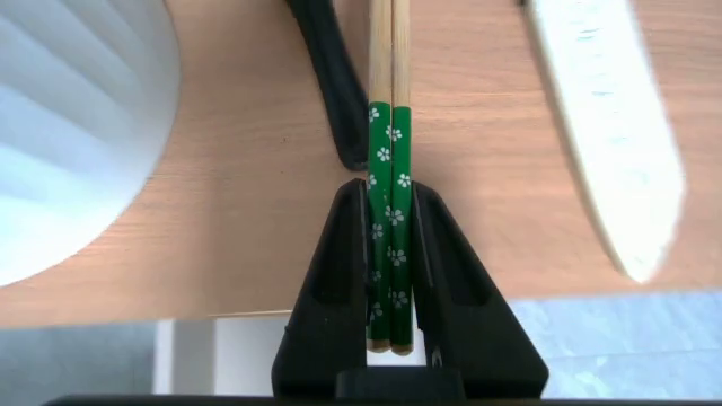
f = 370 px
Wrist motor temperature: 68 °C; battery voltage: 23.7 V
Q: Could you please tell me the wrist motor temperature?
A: The wrist motor temperature is 68 °C.
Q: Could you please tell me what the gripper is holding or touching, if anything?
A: The gripper is holding a pair of wooden chopsticks with green, flower-patterned ends.
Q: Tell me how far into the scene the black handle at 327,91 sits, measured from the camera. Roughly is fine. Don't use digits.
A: one hundred sixty-three millimetres
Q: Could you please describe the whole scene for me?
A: A black gripper holds a pair of wooden chopsticks with green, flower-patterned ends above a wooden surface. Behind them is a black handle, with a ridged white object on the left and a long, tapered white object on the right. Beyond the edge of the wood, pale grey and white surfaces can be seen along the bottom.
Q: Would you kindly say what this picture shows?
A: The picture shows a close-up of a black gripper with a pair of green-patterned chopsticks over a wooden surface, with a few black and white items nearby.
